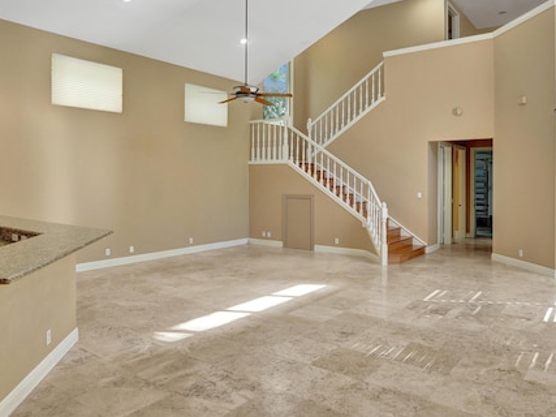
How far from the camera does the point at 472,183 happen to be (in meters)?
10.9

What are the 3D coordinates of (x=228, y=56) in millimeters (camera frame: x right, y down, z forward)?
(-1063, -3281, 8856)

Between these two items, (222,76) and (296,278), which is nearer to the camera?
(296,278)

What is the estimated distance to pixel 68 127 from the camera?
6977 mm

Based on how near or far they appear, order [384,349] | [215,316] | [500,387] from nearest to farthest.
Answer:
[500,387]
[384,349]
[215,316]

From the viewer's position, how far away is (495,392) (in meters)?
3.19

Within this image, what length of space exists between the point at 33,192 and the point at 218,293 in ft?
11.1

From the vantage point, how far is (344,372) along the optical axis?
140 inches

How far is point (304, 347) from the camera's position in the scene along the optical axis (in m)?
4.08

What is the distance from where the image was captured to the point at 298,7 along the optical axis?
7.96 m

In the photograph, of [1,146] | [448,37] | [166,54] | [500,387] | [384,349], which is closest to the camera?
[500,387]

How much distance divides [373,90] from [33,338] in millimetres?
8223

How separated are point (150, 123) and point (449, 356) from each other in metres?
6.61

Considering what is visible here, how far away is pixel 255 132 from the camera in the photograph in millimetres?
10285

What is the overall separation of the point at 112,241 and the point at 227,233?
2842mm

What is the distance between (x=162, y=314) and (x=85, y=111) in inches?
161

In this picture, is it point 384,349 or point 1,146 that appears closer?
point 384,349

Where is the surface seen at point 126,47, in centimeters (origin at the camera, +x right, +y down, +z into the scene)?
(-275, -294, 752)

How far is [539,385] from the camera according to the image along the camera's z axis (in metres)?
3.30

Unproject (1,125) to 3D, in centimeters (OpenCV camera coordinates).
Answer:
(-406, -123, 619)

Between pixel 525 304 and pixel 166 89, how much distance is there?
716 centimetres

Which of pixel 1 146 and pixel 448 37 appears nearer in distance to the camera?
pixel 1 146

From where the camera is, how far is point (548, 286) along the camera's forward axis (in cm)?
627
